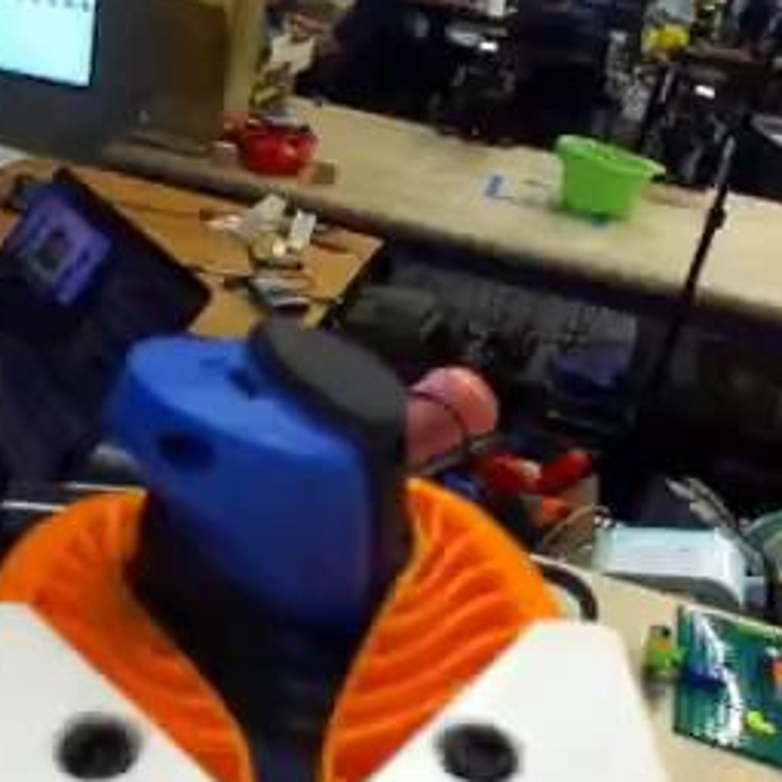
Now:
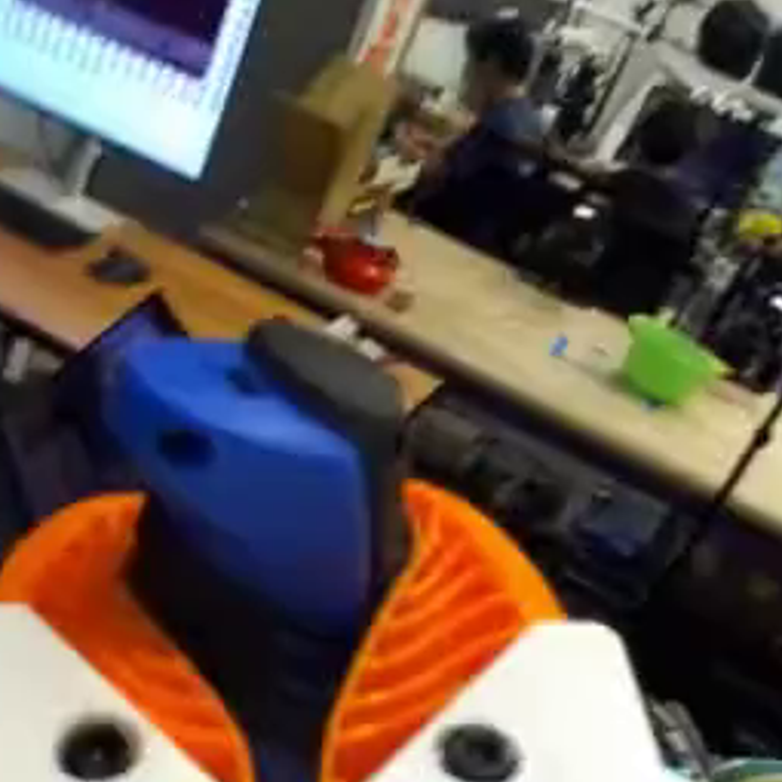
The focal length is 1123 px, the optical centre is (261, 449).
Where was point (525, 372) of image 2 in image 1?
[464, 217]
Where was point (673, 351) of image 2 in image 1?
[606, 163]
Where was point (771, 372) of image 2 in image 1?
[708, 166]
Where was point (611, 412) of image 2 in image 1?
[559, 235]
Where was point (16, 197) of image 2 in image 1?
out of view
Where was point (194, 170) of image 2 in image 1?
[81, 76]
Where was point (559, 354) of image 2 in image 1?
[494, 193]
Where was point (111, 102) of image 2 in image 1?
out of view
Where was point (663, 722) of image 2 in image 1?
[681, 497]
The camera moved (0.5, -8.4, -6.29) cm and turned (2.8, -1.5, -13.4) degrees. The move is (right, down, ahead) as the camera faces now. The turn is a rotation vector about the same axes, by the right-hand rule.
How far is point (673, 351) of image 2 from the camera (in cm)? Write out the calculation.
Same point in image 1: (606, 163)
Lens distortion: small
Corrected for the turn = (606, 163) rotated by (-2.8, 1.5, 13.4) degrees = (686, 309)
Disparity in y = 309 − 351 = -42 px
Pixels from centre = 309 − 449 = -140 px
Depth = (focal length × move down − pixels from centre × move ahead) ÷ disparity = (1123 × (-8.4) − (-140) × (-6.29)) ÷ (-42) = (-9433.2 − 880.6) ÷ (-42) = -10313.8 ÷ (-42) = 245.6 cm
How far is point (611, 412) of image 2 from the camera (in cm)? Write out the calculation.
Same point in image 1: (559, 235)
Lens distortion: small
Corrected for the turn = (559, 235) rotated by (-2.8, 1.5, 13.4) degrees = (624, 368)
Disparity in y = 368 − 412 = -44 px
Pixels from centre = 368 − 449 = -81 px
Depth = (focal length × move down − pixels from centre × move ahead) ÷ disparity = (1123 × (-8.4) − (-81) × (-6.29)) ÷ (-44) = (-9433.2 − 509.49) ÷ (-44) = -9942.69 ÷ (-44) = 226.0 cm
